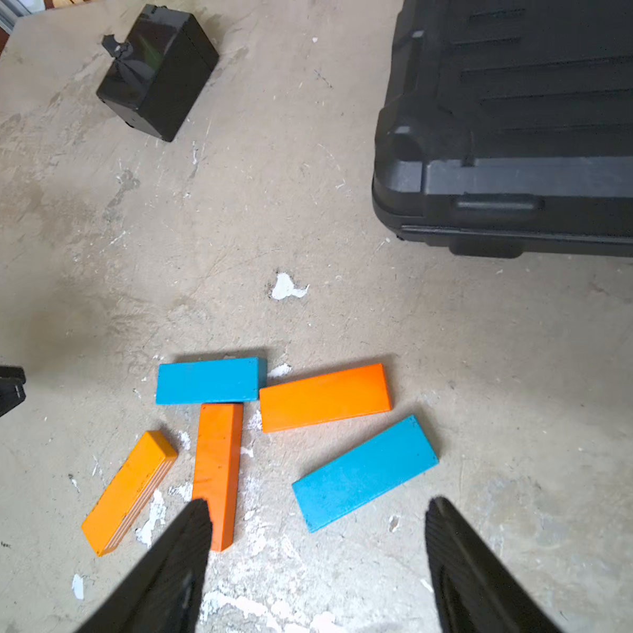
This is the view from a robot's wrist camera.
In the camera picture, the jaws need to travel toward the large black case at pixel (587, 126) by going up.
Right now, the orange building block at pixel (218, 451) is 178 mm from the gripper tips.
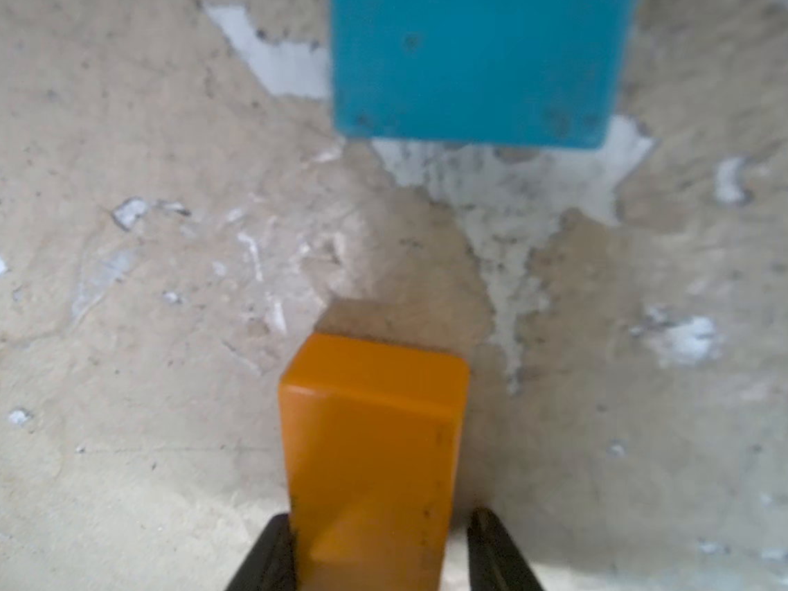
In the camera picture, the jaws need to travel toward the orange bar block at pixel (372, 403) by going up.
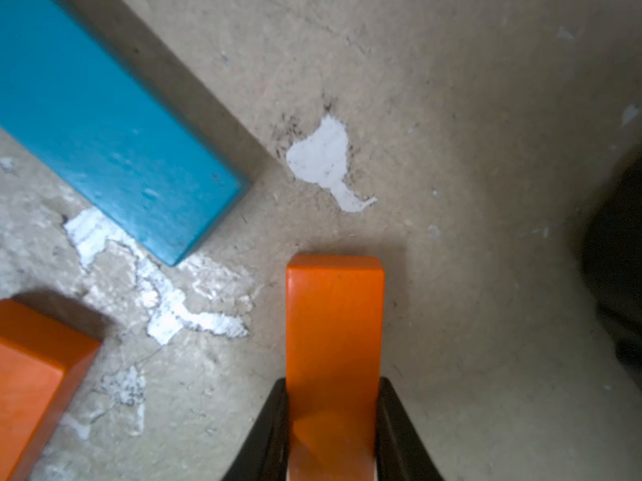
In the camera picture, the jaws need to travel toward the light blue block at pixel (30, 67) by going up.
